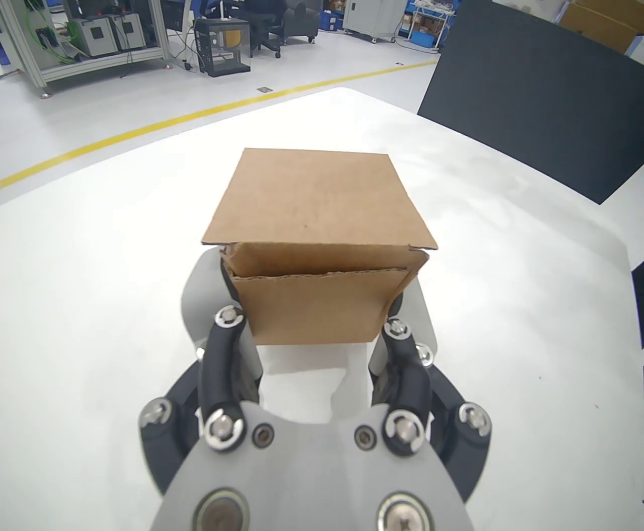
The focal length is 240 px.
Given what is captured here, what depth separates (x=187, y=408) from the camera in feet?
0.24

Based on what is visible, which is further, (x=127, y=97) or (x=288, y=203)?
(x=127, y=97)

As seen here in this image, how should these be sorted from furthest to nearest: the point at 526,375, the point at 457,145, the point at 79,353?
the point at 457,145 → the point at 526,375 → the point at 79,353

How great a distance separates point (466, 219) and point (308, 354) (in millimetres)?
256

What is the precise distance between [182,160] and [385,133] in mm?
327

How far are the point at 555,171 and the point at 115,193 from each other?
119.0cm

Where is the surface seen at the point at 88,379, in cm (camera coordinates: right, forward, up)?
(-14.7, 14.6, -7.2)

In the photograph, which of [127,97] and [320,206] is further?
[127,97]

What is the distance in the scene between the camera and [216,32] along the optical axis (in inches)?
81.85

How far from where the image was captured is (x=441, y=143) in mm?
415

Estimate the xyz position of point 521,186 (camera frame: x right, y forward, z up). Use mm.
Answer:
(328, 361, 130)

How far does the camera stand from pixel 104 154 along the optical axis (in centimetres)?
134.8

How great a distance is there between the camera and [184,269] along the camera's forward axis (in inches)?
8.09

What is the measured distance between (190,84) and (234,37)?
697 mm

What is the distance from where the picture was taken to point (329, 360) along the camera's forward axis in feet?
0.57

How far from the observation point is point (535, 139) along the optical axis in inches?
29.66

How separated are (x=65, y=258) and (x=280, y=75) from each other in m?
3.13

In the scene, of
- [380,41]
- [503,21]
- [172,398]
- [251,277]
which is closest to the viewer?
[172,398]

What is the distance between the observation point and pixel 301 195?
0.374 ft

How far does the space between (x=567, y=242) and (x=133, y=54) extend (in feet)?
10.81

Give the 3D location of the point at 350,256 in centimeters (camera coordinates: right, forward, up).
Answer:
(1.5, 9.7, 0.5)

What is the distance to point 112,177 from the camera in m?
0.26
